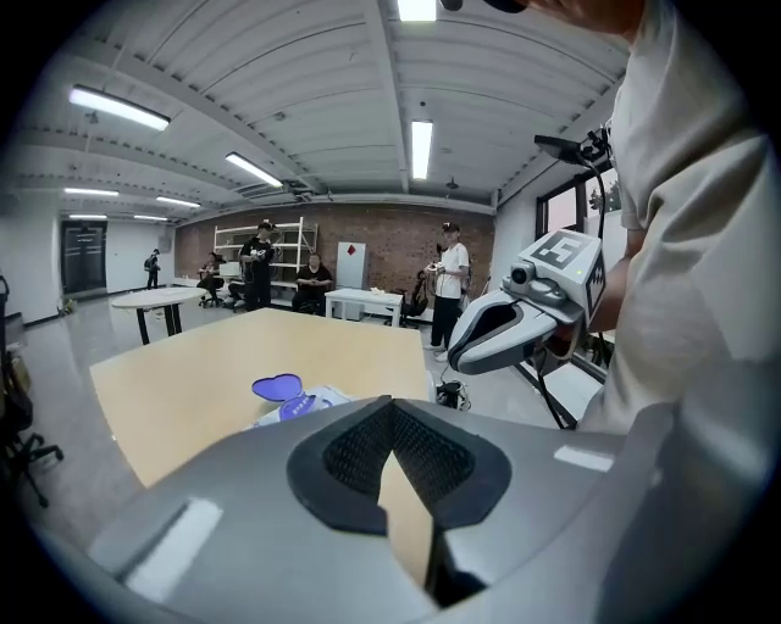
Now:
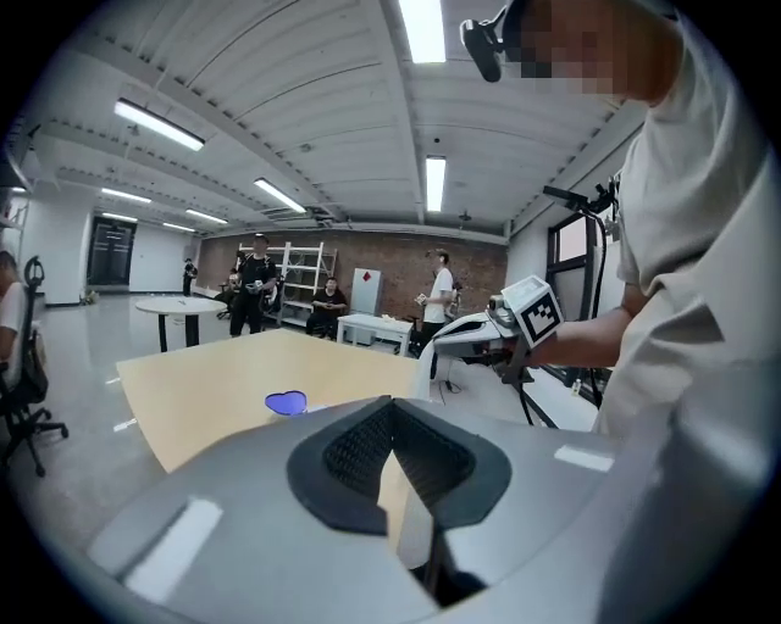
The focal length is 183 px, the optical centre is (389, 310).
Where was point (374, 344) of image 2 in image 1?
[363, 319]
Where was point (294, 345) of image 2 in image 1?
[281, 325]
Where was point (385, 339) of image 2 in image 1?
[374, 314]
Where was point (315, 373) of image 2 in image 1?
[307, 351]
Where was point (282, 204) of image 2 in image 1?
[257, 179]
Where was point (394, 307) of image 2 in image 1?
[382, 281]
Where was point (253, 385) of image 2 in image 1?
[240, 371]
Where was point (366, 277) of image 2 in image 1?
[351, 250]
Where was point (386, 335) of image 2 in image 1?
[375, 309]
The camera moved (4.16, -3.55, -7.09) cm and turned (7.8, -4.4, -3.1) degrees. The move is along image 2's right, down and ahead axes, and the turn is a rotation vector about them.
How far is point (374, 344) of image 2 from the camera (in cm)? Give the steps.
Same point in image 1: (363, 319)
Lens distortion: small
Corrected for the turn = (363, 319) rotated by (-7.8, 4.4, 3.1) degrees = (376, 343)
Parallax in x = 376 - 374 = 2 px, too small to triangulate
Depth by eye ~ 397.3 cm
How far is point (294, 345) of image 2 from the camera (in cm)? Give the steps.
Same point in image 1: (281, 325)
Lens distortion: too large to triangulate
Depth by eye ~ 99.3 cm
